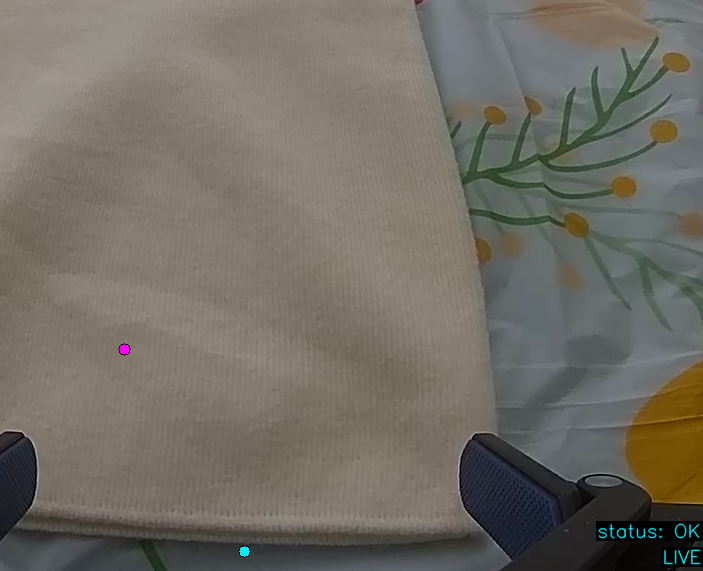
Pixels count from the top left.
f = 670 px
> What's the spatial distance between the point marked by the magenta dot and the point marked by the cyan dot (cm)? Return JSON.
{"value_cm": 7.4}
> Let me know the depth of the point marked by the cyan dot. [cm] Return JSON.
{"value_cm": 18.6}
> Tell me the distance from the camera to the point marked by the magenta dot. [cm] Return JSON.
{"value_cm": 20.9}
